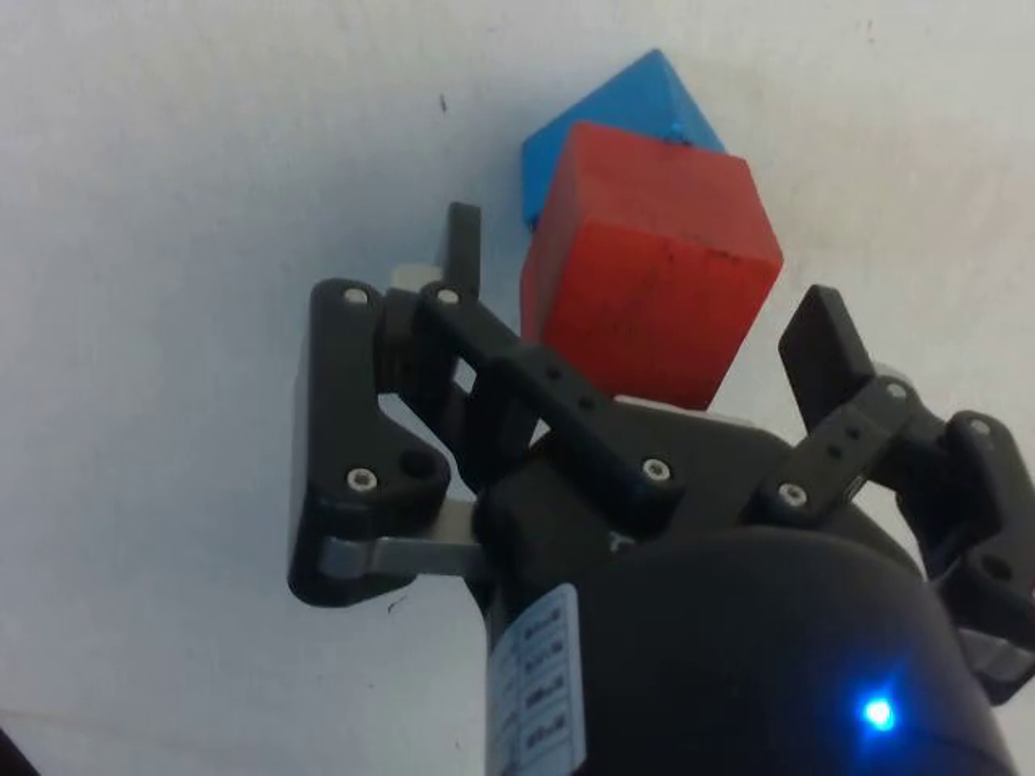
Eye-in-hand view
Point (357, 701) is 0.0 cm above the work surface.
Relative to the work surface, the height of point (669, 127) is 4.8 cm.
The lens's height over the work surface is 28.7 cm.
